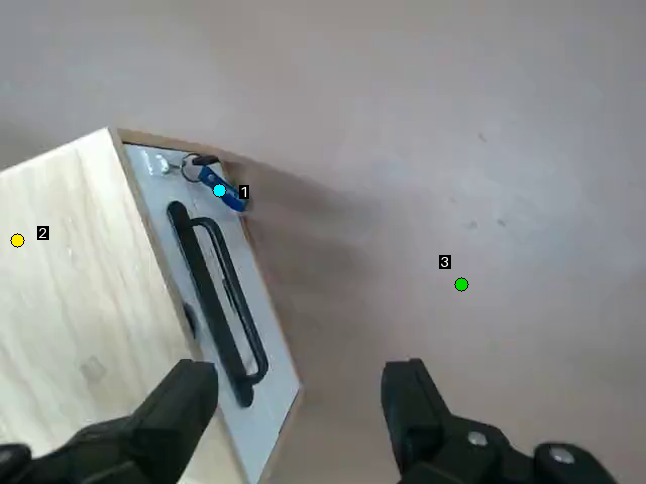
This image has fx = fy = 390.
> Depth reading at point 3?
48.0cm
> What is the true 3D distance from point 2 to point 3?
45.8cm
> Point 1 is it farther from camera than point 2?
yep
